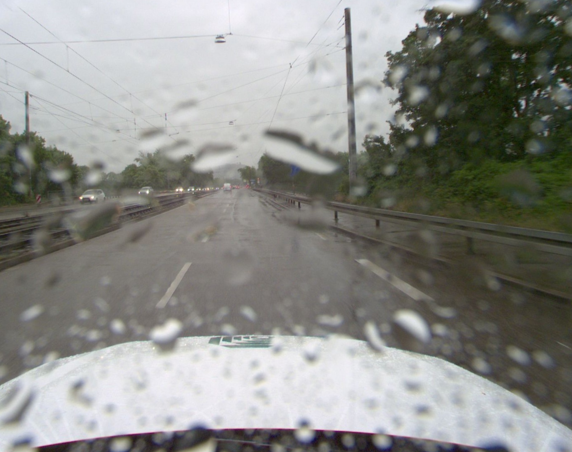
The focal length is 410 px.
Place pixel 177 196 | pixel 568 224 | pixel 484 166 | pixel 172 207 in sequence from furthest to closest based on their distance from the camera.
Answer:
pixel 177 196 → pixel 172 207 → pixel 484 166 → pixel 568 224

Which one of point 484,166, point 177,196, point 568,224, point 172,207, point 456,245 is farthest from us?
point 177,196

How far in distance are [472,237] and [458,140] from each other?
8703 millimetres

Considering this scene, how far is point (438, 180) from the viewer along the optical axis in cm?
1702

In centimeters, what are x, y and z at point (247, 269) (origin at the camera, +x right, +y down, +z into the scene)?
(-73, 72, 719)

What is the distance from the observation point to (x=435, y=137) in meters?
17.5

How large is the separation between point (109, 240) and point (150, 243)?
1446 mm

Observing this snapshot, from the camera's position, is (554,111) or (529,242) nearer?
(529,242)

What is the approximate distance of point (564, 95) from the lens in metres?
16.4

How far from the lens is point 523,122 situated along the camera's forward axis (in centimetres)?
1416

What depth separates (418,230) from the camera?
1178 cm

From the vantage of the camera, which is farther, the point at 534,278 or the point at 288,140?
the point at 288,140

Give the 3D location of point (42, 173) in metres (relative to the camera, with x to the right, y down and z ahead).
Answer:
(-29.87, -6.23, 46.12)

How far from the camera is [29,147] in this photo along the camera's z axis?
137ft

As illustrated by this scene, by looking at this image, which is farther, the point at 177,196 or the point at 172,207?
the point at 177,196

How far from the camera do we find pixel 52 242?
937 cm

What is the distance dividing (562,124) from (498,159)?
4.03 meters

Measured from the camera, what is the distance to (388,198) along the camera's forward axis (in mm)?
19984

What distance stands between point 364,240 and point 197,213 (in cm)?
1241

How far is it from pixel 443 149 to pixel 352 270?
11753mm

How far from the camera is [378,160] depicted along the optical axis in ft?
76.8

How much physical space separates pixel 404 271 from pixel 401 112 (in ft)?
61.8

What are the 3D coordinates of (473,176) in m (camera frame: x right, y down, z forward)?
(6.07, -1.70, 14.22)
